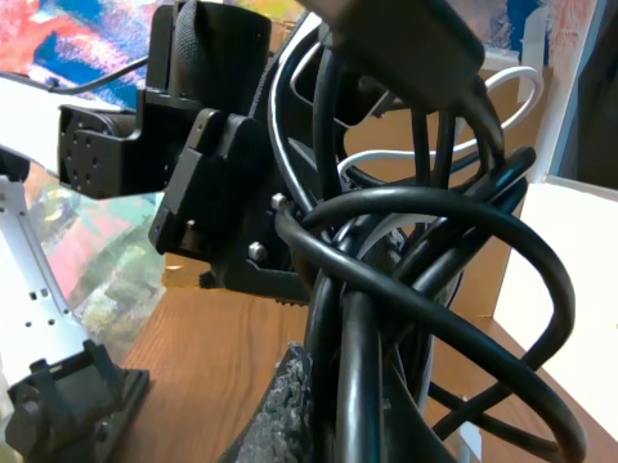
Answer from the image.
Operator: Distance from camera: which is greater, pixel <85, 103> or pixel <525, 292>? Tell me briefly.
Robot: Pixel <525, 292>, I'd say.
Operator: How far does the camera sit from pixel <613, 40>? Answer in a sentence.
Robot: The camera is 83.5 cm from pixel <613, 40>.
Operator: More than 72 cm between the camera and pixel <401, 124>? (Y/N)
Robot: Y.
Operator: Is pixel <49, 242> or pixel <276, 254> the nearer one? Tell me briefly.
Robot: Pixel <276, 254>, it seems.
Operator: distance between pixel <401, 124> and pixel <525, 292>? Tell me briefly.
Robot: 48.0 cm or so.
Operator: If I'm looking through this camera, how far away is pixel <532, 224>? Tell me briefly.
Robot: 94.1 cm.
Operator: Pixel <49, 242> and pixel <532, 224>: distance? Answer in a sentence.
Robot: It's about 110.2 cm.
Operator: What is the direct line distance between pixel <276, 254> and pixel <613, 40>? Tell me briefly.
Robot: Just about 102.0 cm.
